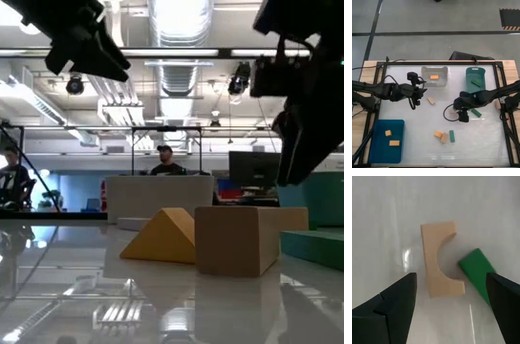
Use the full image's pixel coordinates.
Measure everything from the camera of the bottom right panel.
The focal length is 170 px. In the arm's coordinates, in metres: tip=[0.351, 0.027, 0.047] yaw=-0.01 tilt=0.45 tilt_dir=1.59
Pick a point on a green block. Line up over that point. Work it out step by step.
Green block: at (478, 270)
Spot straight below the gripper: (452, 278)
Gap right in the image ≈ 0.025 m
Gap up in the image ≈ 0.006 m
Image right, in the arm's axes = (cos(yaw), sin(yaw)) = (cos(-0.01), sin(-0.01)) = (1.000, -0.010)
Image up, in the arm's axes = (-sin(yaw), cos(yaw)) = (0.010, 1.000)
Move = gap right × image right + gap up × image up = 0.025 × (1.000, -0.010) + 0.006 × (0.010, 1.000) = (0.025, 0.006) m
New position = tip + move = (0.351, 0.027) + (0.025, 0.006) = (0.376, 0.033) m
Length of the move = √(0.025² + 0.006²) = 0.026 m
Already lined up (within 0.02 m)? 0.026 ≥ 0.02, so no
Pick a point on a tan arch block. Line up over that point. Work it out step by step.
Tan arch block: at (432, 260)
Spot straight below the gripper: (452, 278)
Gap right in the image ≈ -0.017 m
Gap up in the image ≈ 0.016 m
Image right, in the arm's axes = (cos(yaw), sin(yaw)) = (cos(-0.01), sin(-0.01)) = (1.000, -0.010)
Image up, in the arm's axes = (-sin(yaw), cos(yaw)) = (0.010, 1.000)
Move = gap right × image right + gap up × image up = -0.017 × (1.000, -0.010) + 0.016 × (0.010, 1.000) = (-0.017, 0.016) m
New position = tip + move = (0.351, 0.027) + (-0.017, 0.016) = (0.334, 0.043) m
Length of the move = √((-0.017)² + 0.016²) = 0.023 m
Already lined up (within 0.02 m)? 0.023 ≥ 0.02, so no
